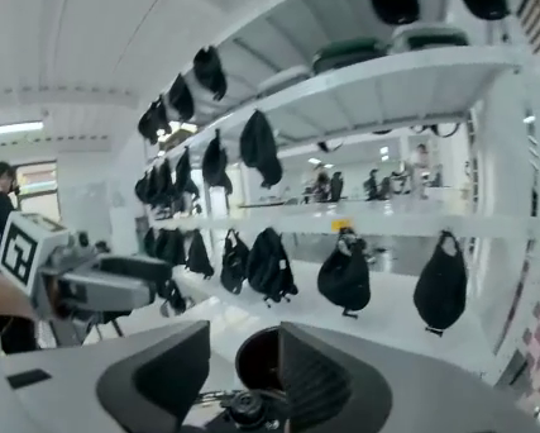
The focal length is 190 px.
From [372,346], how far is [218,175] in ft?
2.395

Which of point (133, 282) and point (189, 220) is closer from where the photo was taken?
point (133, 282)

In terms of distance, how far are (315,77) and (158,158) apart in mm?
1030

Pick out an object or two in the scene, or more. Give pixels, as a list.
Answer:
- knob (248, 408)

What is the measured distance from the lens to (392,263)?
6.426ft

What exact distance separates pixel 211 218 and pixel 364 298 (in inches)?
27.75

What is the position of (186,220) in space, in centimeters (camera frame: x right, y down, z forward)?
(-46.1, 2.1, 99.2)

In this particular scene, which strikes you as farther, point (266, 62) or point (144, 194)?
point (144, 194)

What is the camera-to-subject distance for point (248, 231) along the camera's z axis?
74.5 centimetres

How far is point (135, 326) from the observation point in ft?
4.685

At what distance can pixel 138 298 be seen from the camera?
136 millimetres

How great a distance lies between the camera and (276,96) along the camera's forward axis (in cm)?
60.0

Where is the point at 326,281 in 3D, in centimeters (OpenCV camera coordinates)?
(16.6, 18.5, 52.4)

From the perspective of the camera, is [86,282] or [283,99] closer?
[86,282]

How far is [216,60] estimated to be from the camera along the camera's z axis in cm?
67.1

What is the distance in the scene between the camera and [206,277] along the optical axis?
964 mm

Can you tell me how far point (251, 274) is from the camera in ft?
2.272

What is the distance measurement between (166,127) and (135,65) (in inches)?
61.39
